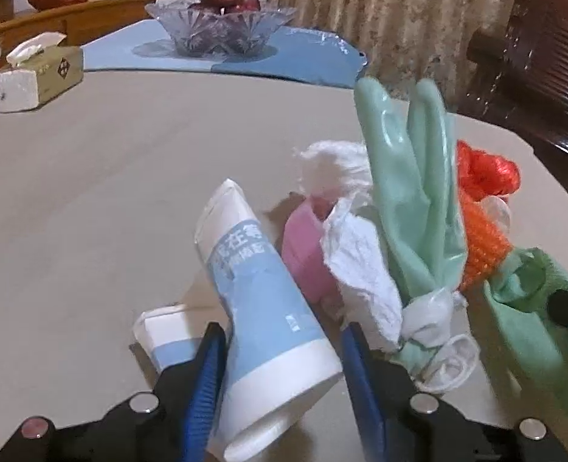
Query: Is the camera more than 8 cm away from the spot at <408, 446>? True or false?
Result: false
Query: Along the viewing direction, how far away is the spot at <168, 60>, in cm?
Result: about 54.0 cm
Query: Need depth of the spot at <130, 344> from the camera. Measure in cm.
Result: about 15.9 cm
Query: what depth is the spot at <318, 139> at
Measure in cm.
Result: about 35.3 cm
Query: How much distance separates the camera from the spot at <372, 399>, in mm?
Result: about 75 mm
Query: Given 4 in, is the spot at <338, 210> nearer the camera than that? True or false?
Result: false
